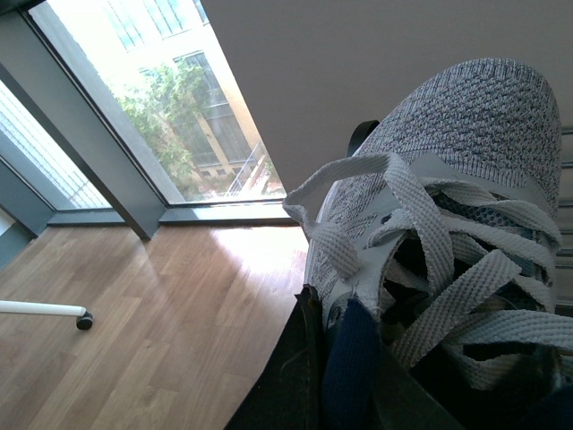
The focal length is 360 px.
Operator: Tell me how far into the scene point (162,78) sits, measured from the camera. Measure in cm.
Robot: 117.1
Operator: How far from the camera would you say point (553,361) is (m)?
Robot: 0.084
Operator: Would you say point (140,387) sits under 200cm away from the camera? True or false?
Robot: True
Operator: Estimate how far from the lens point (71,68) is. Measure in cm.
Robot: 118.9
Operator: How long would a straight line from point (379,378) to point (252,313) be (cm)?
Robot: 103.0
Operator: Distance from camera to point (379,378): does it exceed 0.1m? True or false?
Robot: False
